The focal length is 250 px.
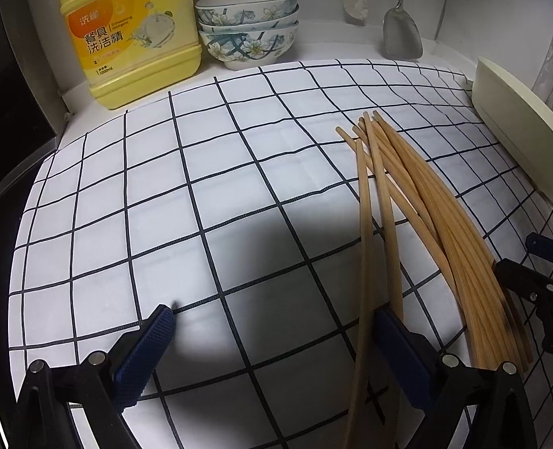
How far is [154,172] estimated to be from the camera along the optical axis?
16.1 cm

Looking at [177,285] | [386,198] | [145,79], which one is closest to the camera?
[177,285]

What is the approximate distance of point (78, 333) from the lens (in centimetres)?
9.7

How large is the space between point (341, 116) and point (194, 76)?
18.9 centimetres

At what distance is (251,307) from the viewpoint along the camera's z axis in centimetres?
11.5

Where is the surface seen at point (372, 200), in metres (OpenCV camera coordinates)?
(0.061, -0.016, 0.149)

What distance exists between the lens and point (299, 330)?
109 mm

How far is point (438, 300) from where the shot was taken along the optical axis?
0.114m

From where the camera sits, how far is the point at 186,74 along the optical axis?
0.243 metres

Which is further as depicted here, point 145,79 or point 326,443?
point 145,79

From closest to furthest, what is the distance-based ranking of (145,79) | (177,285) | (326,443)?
(326,443), (177,285), (145,79)

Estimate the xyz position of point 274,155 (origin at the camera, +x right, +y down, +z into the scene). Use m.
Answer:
(-0.001, -0.048, 0.169)

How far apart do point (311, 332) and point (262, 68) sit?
0.807 ft

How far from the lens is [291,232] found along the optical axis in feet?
0.450

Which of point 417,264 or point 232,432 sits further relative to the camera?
point 417,264

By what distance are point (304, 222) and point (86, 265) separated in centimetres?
14.1

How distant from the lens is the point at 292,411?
0.088 metres

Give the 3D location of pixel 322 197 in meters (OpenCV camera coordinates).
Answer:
(0.029, -0.017, 0.150)

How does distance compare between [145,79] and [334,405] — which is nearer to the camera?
[334,405]

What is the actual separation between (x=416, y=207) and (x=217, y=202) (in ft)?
0.425

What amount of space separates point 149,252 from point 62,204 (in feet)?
0.350

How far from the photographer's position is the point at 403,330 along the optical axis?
8.2 cm

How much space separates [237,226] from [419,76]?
1.091ft
